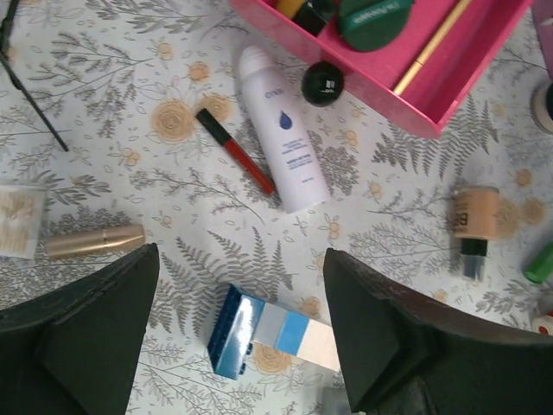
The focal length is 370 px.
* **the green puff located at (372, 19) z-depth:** 25.5 cm
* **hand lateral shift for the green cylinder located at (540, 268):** 31.9 cm to the right
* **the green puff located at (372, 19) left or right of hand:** right
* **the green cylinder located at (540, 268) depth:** 39.2 cm
